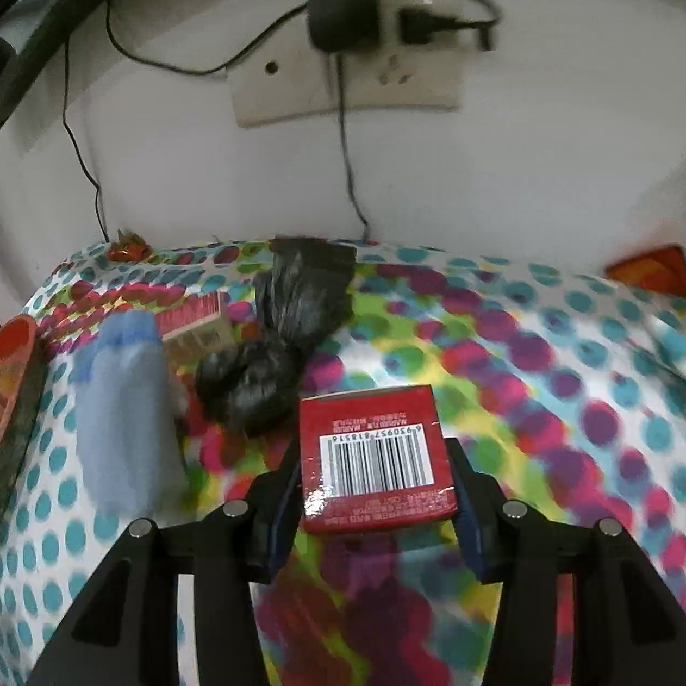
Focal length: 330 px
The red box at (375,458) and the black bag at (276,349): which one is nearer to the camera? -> the red box
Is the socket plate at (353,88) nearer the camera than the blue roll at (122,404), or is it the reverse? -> the blue roll
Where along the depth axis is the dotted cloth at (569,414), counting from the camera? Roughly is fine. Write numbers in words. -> fifteen centimetres
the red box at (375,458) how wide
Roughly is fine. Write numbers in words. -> four centimetres
